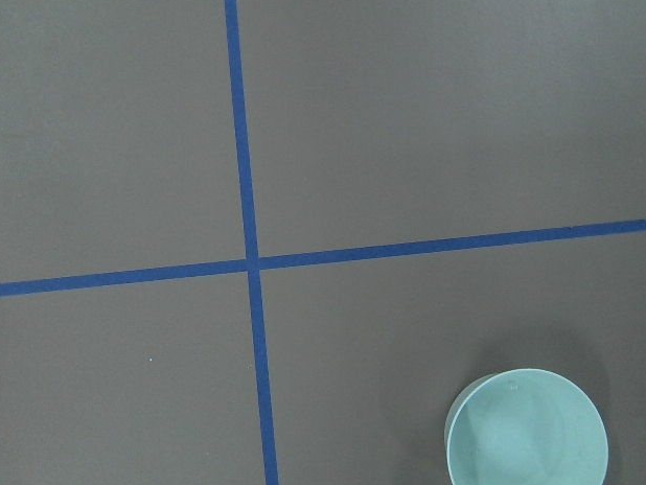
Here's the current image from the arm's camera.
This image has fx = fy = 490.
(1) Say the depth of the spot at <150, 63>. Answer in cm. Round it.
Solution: 41 cm
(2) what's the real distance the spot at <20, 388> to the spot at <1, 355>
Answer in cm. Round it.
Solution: 3 cm
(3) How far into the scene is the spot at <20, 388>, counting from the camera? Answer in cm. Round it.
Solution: 39 cm
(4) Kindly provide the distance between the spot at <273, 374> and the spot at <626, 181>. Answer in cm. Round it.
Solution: 35 cm
